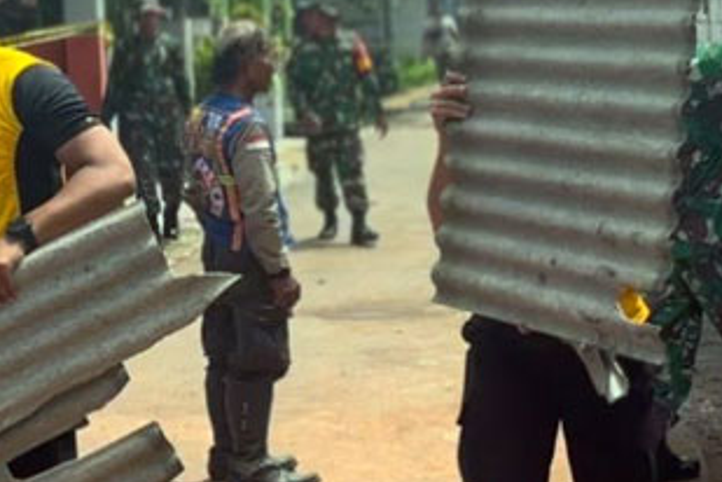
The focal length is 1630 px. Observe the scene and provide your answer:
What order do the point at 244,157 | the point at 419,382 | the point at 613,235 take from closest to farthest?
the point at 613,235 → the point at 244,157 → the point at 419,382

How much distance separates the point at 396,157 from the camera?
62.0ft

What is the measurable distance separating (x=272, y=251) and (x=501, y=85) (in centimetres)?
239

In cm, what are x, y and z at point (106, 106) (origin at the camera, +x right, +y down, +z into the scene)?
(-172, -91, 1104)

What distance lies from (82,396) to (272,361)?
239 centimetres

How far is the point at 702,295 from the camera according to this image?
5.47 m

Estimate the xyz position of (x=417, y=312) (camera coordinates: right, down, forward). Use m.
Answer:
(0.32, 0.40, 9.26)

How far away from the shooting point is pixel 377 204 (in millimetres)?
14420

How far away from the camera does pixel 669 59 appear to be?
9.80 feet

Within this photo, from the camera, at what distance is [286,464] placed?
5.94 metres

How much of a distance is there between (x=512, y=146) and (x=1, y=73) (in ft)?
3.96

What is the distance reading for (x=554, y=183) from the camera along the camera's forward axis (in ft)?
10.6

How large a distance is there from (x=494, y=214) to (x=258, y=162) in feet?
7.83

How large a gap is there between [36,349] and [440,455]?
3115 mm

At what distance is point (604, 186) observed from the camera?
3.12 m

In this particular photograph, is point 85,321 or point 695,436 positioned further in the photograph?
point 695,436

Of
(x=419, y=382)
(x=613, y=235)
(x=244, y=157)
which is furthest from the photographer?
(x=419, y=382)

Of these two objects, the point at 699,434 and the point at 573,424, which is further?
the point at 699,434

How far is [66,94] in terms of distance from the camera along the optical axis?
370 centimetres

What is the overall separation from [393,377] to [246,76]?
7.42 feet

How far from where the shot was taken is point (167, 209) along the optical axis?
11.2 meters

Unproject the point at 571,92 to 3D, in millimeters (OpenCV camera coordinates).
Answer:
(414, -292, 3195)
